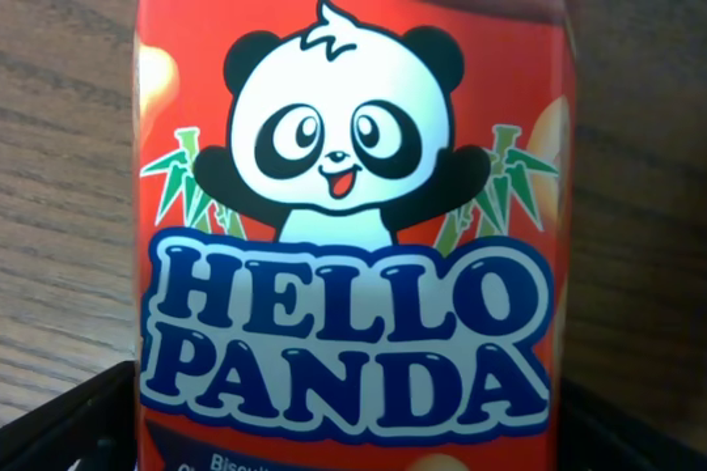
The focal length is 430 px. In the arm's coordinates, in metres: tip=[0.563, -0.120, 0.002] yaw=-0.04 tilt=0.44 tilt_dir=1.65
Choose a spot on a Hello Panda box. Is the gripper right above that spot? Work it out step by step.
Hello Panda box: pixel (354, 123)
Where the gripper would land: (325, 386)
Error right in the picture ≈ 0.006 m
Error up in the picture ≈ 0.051 m
Picture right, in the arm's axes = (cos(yaw), sin(yaw)) = (cos(-0.04), sin(-0.04)) = (0.999, -0.040)
Picture up, in the arm's axes = (-sin(yaw), cos(yaw)) = (0.040, 0.999)
Move = error right × picture right + error up × picture up = 0.006 × (0.999, -0.040) + 0.051 × (0.040, 0.999) = (0.008, 0.051) m
Target = tip + move = (0.563, -0.120) + (0.008, 0.051) = (0.571, -0.069) m
Length of the move = √(0.008² + 0.051²) = 0.052 m
Lined up (within 0.02 m)? 0.052 ≥ 0.02, so no
